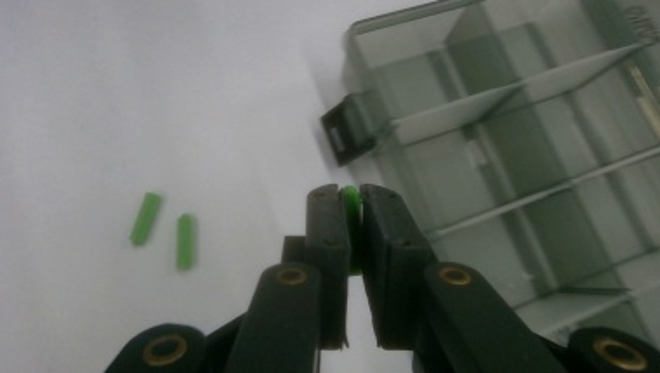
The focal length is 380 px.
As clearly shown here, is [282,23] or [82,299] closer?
[82,299]

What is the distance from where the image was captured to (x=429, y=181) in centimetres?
19.5

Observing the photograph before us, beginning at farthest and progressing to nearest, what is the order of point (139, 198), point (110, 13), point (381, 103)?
point (110, 13)
point (139, 198)
point (381, 103)

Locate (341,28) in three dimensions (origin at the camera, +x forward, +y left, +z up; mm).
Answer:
(212, -6, 88)

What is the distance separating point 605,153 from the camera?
207 mm

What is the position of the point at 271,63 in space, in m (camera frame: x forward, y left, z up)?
(0.203, 0.031, 0.066)

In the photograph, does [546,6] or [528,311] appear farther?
[546,6]

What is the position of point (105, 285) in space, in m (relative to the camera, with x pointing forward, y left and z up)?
(0.169, 0.104, -0.046)

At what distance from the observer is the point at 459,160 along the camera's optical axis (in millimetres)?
199

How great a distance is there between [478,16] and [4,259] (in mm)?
247

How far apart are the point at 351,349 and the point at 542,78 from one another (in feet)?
0.495

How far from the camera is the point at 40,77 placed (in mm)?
187

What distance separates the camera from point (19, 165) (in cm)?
17.7

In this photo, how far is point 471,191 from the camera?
0.196m

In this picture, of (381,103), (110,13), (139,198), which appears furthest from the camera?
(110,13)

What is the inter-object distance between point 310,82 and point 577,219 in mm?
140

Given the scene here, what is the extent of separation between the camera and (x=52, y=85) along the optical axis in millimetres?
187

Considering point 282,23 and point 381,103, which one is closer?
point 381,103

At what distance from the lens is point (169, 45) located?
0.199 m

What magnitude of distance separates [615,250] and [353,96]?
6.14 inches

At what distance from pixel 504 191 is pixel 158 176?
17.5 cm

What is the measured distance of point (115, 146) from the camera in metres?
0.184
